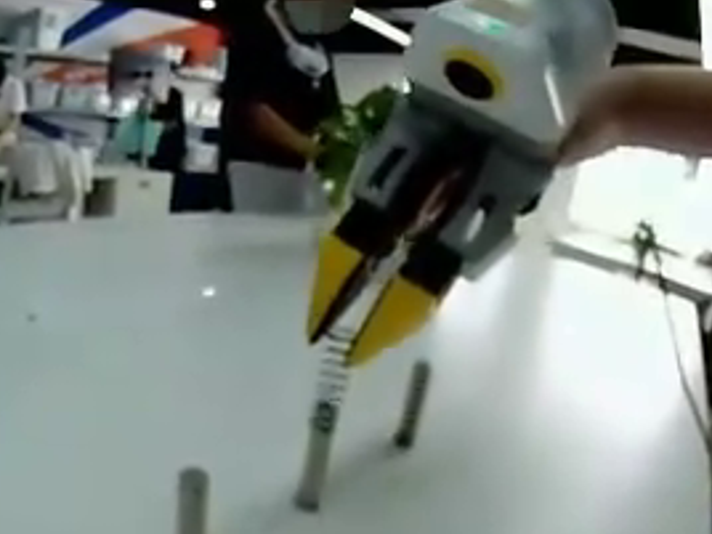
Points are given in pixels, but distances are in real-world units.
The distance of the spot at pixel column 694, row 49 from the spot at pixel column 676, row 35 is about 186 mm.
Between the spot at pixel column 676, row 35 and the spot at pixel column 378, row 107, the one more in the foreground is the spot at pixel column 378, row 107.
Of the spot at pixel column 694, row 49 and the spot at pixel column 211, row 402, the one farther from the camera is the spot at pixel column 694, row 49.
